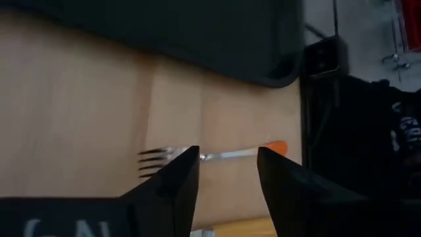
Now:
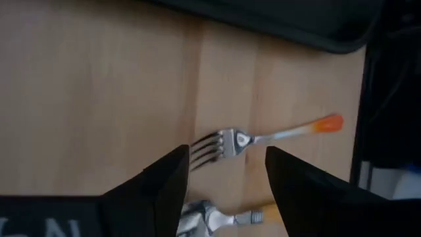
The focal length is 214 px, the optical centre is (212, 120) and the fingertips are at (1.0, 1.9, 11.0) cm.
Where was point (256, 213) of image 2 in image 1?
[208, 231]
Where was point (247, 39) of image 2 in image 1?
[193, 75]
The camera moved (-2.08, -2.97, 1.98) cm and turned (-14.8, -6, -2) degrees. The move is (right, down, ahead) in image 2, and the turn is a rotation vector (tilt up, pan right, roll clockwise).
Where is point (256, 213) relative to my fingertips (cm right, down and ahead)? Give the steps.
In image 1: (208, 231)
Lens distortion: small
Corrected for the turn = (208, 231) rotated by (14.8, 6, 2) degrees = (227, 168)
Disparity in y = 168 - 213 = -45 px
Pixels from centre = 168 - 120 = 48 px
Depth = (focal length * move down - pixels from centre * move ahead) / disparity = (214 * (-2.97) - 48 * 1.98) / (-45) = (-635.58 - 95.04) / (-45) = -730.62 / (-45) = 16.2 cm
Right of the camera = (x - centre x) * depth / focal length = (256 - 212) * 16.2 / 214 = 3.3 cm
Down from the camera = (y - centre y) * depth / focal length = (213 - 120) * 16.2 / 214 = 7.0 cm
From the fingertips = (right, down, depth) - fingertips = (3.3, 7.0, 16.2) - (1.0, 1.9, 11.0) = (2.3, 5.1, 5.2) cm
Between the fingers? no
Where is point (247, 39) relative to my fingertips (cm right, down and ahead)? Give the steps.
In image 1: (193, 75)
Lens distortion: small
Corrected for the turn = (193, 75) rotated by (14.8, 6, 2) degrees = (218, 12)
Disparity in x = 218 - 247 = -29 px
Pixels from centre = 218 - 212 = 6 px
Depth = (focal length * move right - pixels from centre * move ahead) / disparity = (214 * (-2.08) - 6 * 1.98) / (-29) = (-445.12 - 11.88) / (-29) = -457 / (-29) = 15.8 cm
Right of the camera = (x - centre x) * depth / focal length = (247 - 212) * 15.8 / 214 = 2.6 cm
Down from the camera = (y - centre y) * depth / focal length = (39 - 120) * 15.8 / 214 = -6.0 cm
From the fingertips = (right, down, depth) - fingertips = (2.6, -6.0, 15.8) - (1.0, 1.9, 11.0) = (1.6, -7.9, 4.8) cm
Between the fingers? no
